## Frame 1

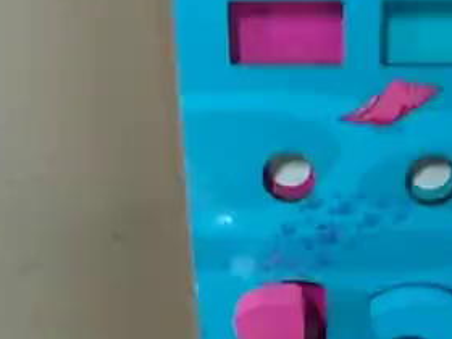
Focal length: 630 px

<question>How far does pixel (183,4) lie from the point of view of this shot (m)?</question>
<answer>0.137m.</answer>
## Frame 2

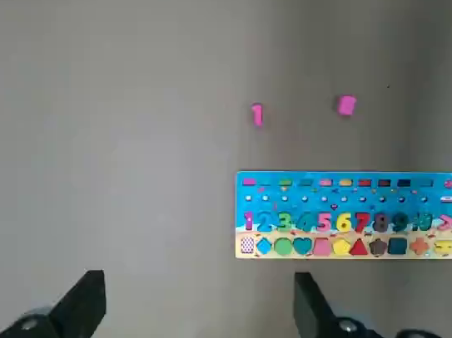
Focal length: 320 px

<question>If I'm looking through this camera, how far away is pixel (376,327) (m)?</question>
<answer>0.681m.</answer>
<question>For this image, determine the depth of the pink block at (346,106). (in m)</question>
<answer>0.591m.</answer>
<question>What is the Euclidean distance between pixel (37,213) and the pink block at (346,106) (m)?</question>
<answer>0.632m.</answer>
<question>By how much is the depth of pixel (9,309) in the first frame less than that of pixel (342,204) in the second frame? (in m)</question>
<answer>0.455m.</answer>
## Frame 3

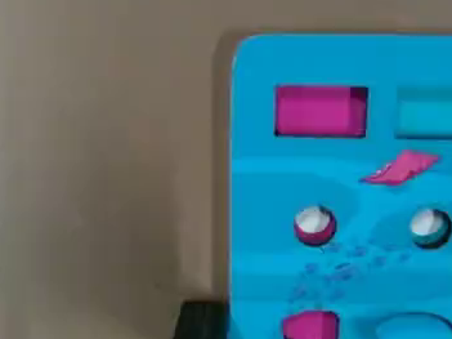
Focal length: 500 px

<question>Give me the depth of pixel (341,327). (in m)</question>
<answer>0.147m.</answer>
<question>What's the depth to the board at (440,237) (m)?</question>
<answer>0.141m.</answer>
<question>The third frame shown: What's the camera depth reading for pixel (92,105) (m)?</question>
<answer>0.143m.</answer>
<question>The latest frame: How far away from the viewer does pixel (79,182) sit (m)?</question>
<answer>0.148m.</answer>
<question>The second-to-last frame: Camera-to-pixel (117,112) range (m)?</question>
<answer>0.603m.</answer>
